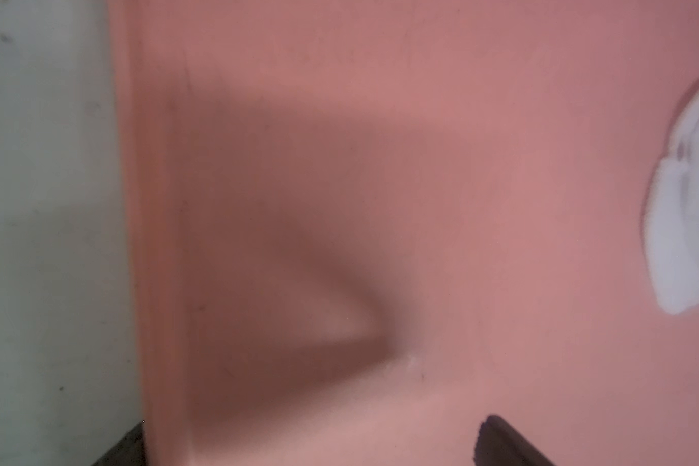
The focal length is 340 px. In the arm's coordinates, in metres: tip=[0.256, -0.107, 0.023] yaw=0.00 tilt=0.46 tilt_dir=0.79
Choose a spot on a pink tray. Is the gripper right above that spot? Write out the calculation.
Pink tray: pixel (395, 112)
Spot straight below the gripper: (309, 398)
Offset right in the image: about 0.028 m
Offset up in the image: about 0.085 m
Image right, in the arm's axes = (cos(yaw), sin(yaw)) = (cos(0.00), sin(0.00)) = (1.000, 0.000)
Image up, in the arm's axes = (-sin(yaw), cos(yaw)) = (0.000, 1.000)
Move = offset right * image right + offset up * image up = 0.028 * (1.000, 0.000) + 0.085 * (0.000, 1.000) = (0.028, 0.085) m
Target = tip + move = (0.256, -0.107) + (0.028, 0.085) = (0.284, -0.022) m
Distance to move = sqrt(0.028^2 + 0.085^2) = 0.089 m
Lined up (within 0.02 m)? 0.089 >= 0.02, so no
